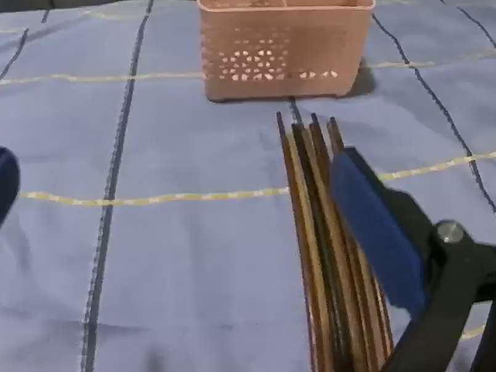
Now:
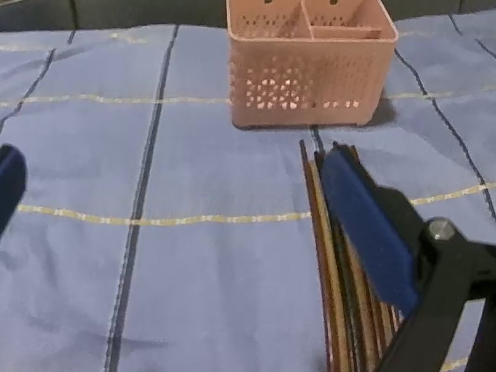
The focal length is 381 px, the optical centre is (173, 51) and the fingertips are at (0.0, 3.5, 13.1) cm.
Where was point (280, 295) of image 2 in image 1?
[258, 275]
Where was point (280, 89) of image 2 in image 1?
[253, 60]
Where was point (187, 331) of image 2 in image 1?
[161, 316]
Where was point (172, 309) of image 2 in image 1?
[146, 293]
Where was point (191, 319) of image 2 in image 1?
[165, 303]
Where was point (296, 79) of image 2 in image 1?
[269, 49]
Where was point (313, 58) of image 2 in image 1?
[287, 27]
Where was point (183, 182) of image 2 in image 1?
[157, 160]
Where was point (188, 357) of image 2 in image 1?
[163, 343]
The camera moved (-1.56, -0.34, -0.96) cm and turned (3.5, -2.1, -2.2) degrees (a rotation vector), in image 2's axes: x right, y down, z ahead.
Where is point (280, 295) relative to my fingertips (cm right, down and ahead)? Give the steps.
Same point in image 1: (258, 275)
Lens distortion: too large to triangulate
Depth by eye ≈ 22.2 cm
Right of the camera ≈ 7.6 cm
Down from the camera ≈ 17.3 cm
From the fingertips = (right, down, depth) - fingertips = (7.6, 17.3, 22.2) - (0.0, 3.5, 13.1) = (7.6, 13.8, 9.1) cm
Between the fingers? no
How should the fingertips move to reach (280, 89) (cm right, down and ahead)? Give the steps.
Same point in image 1: (253, 60)
Lens distortion: too large to triangulate
Depth by eye ≈ 34.6 cm
Right of the camera ≈ 10.0 cm
Down from the camera ≈ 3.5 cm
From the fingertips = (right, down, depth) - fingertips = (10.0, 3.5, 34.6) - (0.0, 3.5, 13.1) = (10.0, 0.0, 21.5) cm
Between the fingers? no
